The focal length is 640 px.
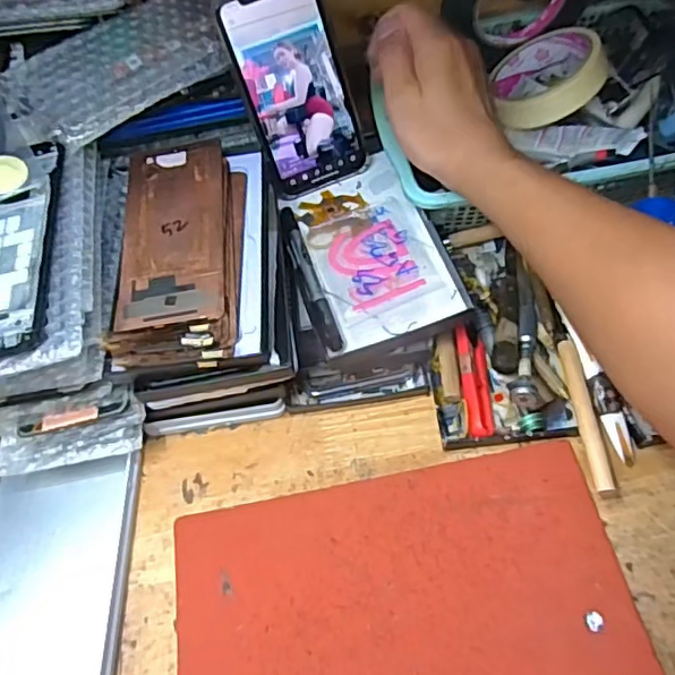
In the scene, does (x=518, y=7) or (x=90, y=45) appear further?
(x=518, y=7)

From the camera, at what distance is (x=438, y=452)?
424 millimetres

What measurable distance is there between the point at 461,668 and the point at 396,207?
0.299 m

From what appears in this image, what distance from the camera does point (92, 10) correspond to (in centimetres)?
40.1

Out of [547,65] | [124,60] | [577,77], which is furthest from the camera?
[547,65]

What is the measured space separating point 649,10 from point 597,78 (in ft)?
0.390

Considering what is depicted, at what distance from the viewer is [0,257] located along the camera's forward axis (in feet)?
1.227

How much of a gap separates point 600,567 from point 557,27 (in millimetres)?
412

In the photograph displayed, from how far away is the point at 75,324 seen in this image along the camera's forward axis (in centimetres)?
35.2

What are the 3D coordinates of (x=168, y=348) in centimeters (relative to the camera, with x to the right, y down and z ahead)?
(-9.6, 0.6, 36.8)

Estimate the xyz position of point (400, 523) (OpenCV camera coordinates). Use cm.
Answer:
(3.8, 11.2, 39.6)

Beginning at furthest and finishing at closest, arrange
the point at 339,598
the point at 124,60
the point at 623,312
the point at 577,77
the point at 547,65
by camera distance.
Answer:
the point at 547,65 → the point at 577,77 → the point at 124,60 → the point at 339,598 → the point at 623,312

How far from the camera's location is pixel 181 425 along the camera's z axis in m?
0.448

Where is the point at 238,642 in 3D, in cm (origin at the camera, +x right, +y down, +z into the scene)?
(-5.5, 16.8, 37.0)

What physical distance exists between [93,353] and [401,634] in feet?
0.773

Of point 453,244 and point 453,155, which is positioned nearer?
point 453,155

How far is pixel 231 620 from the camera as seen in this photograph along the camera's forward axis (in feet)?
1.234

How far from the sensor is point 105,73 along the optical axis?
41.9 centimetres

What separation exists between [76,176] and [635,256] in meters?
0.333

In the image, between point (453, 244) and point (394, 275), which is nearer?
point (394, 275)

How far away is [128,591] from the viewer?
396mm

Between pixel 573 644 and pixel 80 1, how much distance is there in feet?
1.558

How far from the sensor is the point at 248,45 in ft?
1.402
